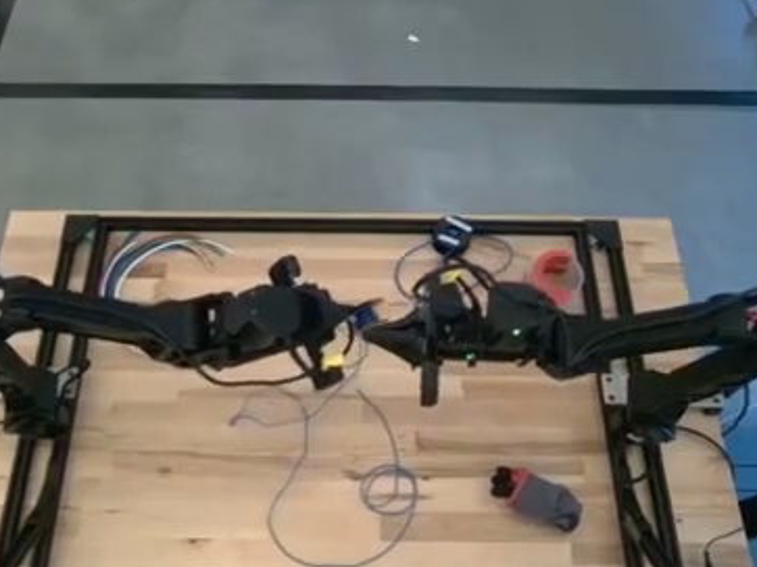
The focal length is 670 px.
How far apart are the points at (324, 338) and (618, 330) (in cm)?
36.0
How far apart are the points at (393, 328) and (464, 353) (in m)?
0.10
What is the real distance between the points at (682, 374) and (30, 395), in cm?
86.4
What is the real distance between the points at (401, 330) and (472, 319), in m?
0.09
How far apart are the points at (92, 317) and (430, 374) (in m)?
0.39
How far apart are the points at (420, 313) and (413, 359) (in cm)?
6.2
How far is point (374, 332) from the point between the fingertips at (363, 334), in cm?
1.6
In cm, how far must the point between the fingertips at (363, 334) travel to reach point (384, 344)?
3.1
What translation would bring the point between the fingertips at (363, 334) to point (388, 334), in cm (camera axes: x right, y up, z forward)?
3.2, 0.0, -1.7
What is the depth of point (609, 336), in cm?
78.2
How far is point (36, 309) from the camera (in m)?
0.69
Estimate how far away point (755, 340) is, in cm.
69.1
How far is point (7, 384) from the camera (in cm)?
85.0
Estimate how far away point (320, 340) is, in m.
0.87
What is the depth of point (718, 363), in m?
0.81
